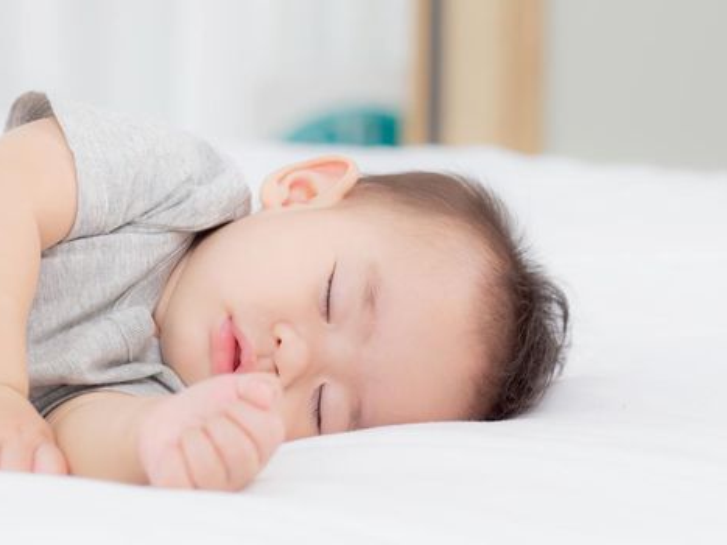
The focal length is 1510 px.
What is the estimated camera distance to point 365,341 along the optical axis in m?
1.04

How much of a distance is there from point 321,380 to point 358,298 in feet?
0.21

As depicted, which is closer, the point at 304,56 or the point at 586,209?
the point at 586,209

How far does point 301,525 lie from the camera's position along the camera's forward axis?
2.19 feet

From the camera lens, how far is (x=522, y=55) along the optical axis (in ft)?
12.3

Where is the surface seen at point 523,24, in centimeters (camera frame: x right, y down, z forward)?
(40, -62, 375)

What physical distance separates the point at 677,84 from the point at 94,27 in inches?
53.0

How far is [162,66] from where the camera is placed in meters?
3.42

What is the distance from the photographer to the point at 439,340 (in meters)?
1.05

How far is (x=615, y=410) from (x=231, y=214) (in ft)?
1.11

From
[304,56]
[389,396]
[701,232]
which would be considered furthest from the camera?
[304,56]

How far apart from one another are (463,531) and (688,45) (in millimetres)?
2979

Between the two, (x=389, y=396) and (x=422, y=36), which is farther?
(x=422, y=36)

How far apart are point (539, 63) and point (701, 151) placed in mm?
505

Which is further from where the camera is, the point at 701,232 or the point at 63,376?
the point at 701,232

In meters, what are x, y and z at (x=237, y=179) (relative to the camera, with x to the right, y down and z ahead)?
(-0.10, -0.07, 1.19)

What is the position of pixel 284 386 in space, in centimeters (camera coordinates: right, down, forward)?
(-5, 8, 102)

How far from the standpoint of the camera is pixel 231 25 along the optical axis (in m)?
3.48

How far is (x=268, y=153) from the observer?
189 cm

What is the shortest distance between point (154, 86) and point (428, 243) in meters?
2.42

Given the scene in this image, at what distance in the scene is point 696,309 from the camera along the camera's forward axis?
136cm

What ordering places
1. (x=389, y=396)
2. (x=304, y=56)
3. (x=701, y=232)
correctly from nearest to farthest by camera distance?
1. (x=389, y=396)
2. (x=701, y=232)
3. (x=304, y=56)

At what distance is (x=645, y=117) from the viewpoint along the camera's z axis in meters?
3.58
